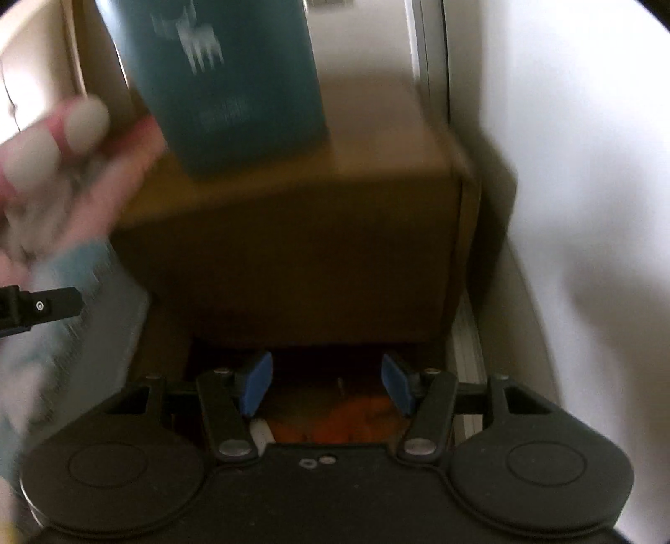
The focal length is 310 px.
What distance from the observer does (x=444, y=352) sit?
634 mm

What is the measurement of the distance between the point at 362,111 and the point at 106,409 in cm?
44.9

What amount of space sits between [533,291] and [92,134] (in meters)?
0.757

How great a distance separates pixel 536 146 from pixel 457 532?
1.114ft

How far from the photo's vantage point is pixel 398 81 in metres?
0.472

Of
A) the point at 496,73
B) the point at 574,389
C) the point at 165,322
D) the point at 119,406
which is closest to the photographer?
the point at 119,406

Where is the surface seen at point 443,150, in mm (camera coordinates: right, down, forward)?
(129, -155, 289)

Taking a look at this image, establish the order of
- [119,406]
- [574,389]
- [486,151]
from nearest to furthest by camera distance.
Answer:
1. [119,406]
2. [574,389]
3. [486,151]

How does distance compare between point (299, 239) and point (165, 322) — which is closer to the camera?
point (299, 239)

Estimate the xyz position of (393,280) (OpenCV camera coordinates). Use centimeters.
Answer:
(9.7, -1.3, 42.7)

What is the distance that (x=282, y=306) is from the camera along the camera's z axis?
1.594ft

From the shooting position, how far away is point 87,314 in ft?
1.045

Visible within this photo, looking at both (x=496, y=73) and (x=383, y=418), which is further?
(x=383, y=418)

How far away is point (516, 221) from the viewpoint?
32.1 cm

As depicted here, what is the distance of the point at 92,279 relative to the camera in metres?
0.334

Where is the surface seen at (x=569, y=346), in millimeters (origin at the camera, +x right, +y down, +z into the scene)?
(239, 56, 221)

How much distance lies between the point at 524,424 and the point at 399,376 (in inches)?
2.01

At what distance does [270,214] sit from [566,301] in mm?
336

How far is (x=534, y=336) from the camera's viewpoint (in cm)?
30.1

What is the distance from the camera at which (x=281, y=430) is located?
0.603 meters

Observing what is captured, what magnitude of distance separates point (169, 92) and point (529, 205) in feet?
1.388

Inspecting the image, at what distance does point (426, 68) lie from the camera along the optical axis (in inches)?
17.88
